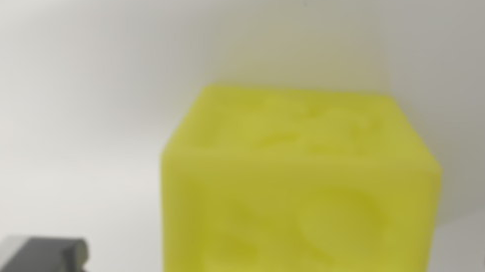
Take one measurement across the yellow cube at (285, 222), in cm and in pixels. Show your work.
Physical size ≈ 5.0 cm
Opposite edges: (164, 222), (433, 222)
Size in the image = 433 − 164 = 269 px
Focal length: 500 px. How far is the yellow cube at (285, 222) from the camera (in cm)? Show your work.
Depth = focal length × physical size ÷ size in the image = 500 × 5.0 ÷ 269 = 9.3 cm
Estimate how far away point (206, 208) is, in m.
0.095
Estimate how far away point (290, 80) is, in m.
0.140
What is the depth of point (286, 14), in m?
0.135
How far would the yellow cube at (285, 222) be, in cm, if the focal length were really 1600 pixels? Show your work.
Depth = focal length × physical size ÷ size in the image = 1600 × 5.0 ÷ 269 = 29.7 cm
